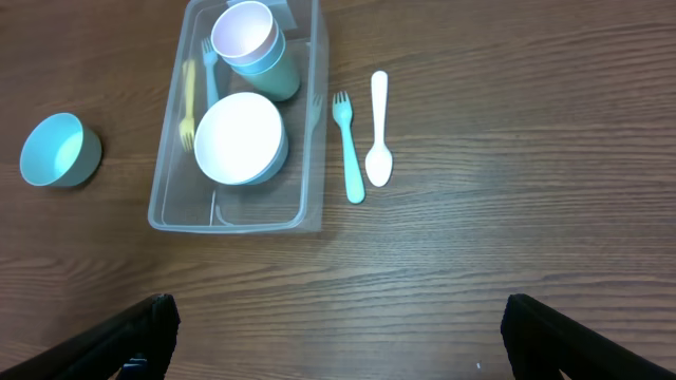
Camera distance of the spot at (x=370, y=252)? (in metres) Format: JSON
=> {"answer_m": 0.400}
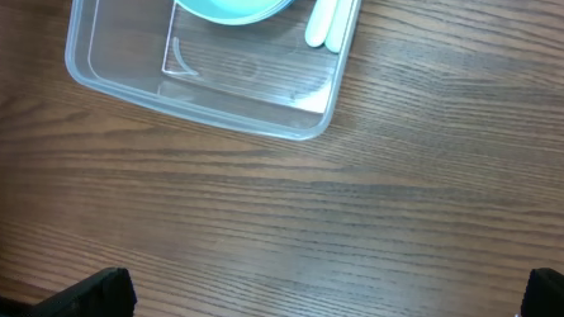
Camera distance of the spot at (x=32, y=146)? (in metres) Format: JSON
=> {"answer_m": 0.421}
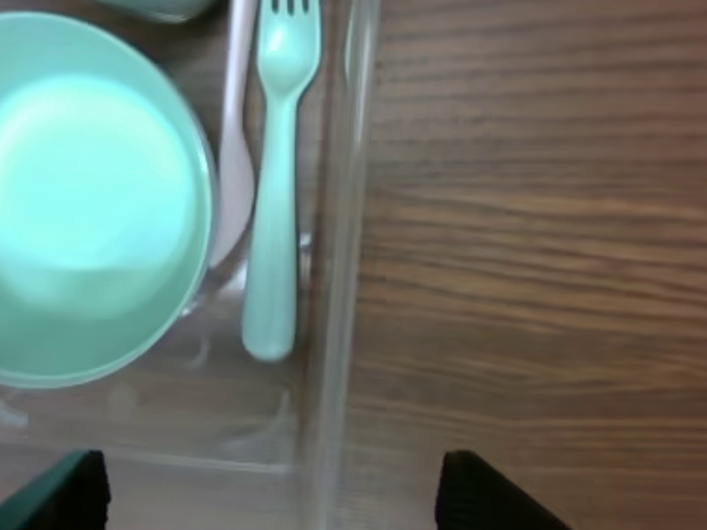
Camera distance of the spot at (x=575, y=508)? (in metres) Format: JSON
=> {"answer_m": 0.264}
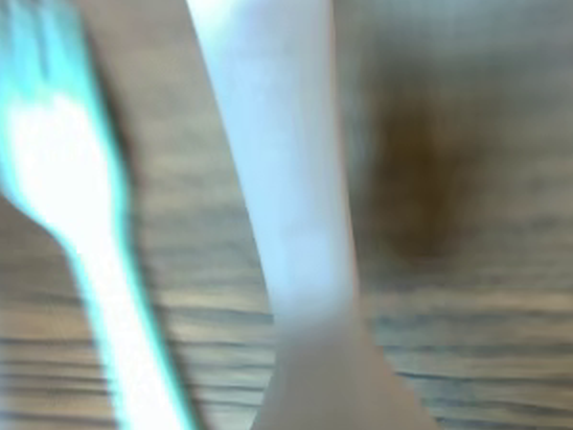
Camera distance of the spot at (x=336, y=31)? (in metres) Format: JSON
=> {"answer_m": 0.137}
